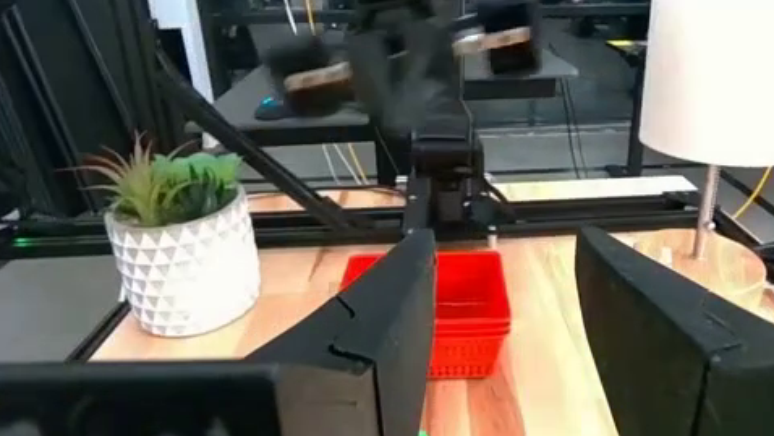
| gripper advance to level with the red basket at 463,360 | 27.5 centimetres. |
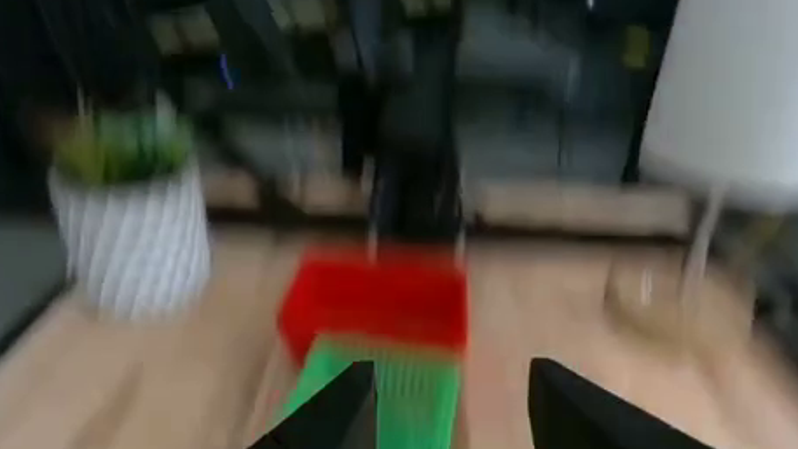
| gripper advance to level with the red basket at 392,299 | 41.9 centimetres. |
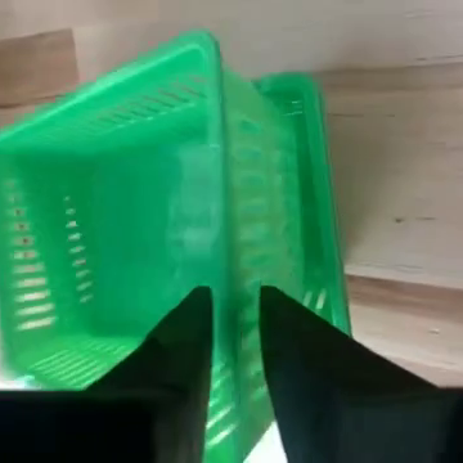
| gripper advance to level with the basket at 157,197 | 12.2 centimetres. |
